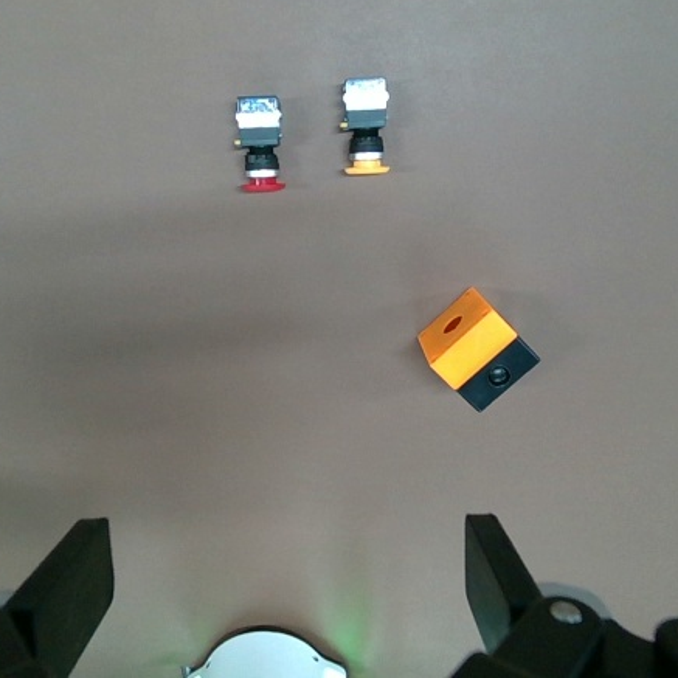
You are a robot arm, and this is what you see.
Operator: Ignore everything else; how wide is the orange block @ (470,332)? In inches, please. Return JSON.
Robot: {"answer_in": 2.8}
